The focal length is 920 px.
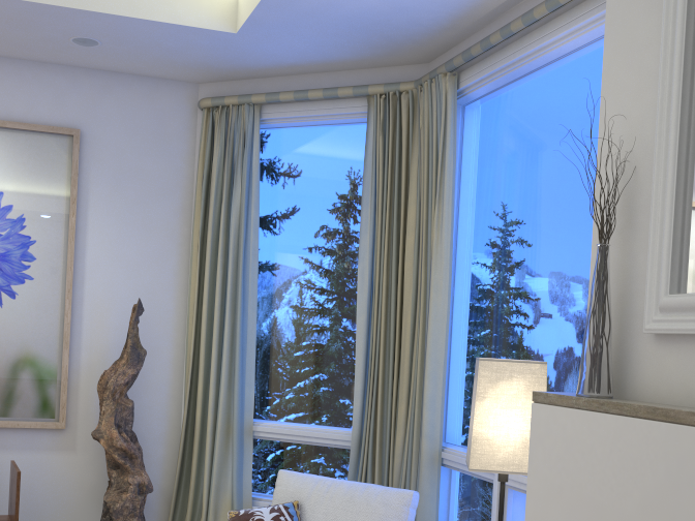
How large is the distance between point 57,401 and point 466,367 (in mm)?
2010

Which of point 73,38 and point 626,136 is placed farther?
point 73,38

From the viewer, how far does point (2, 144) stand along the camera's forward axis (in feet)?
14.3

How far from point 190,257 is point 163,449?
98 centimetres

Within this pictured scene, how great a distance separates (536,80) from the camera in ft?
11.5

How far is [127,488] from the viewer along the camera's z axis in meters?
4.19

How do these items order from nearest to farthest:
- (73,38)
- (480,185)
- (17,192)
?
1. (480,185)
2. (73,38)
3. (17,192)

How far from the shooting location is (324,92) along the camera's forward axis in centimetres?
434

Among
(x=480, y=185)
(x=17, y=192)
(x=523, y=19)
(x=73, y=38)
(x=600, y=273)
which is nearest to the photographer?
(x=600, y=273)

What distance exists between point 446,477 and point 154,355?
5.44 feet

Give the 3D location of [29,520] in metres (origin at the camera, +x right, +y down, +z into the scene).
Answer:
(-1.55, 1.26, 4.29)

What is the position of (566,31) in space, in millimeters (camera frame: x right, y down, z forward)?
(722, -752, 3175)

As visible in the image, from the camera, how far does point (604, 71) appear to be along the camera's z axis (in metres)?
2.28

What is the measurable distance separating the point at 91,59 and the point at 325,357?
1.79 m

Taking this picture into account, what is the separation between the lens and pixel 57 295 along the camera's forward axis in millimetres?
4405

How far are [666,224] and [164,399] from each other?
3145 millimetres

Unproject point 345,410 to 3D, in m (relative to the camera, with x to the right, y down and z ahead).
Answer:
(-0.01, 0.71, 4.30)

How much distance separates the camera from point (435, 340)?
381cm

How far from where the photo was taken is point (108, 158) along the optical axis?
4549mm

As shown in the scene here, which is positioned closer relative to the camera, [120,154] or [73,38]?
[73,38]

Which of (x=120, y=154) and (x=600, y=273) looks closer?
(x=600, y=273)

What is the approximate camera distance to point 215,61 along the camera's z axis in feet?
14.3

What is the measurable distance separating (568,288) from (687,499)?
4.91ft
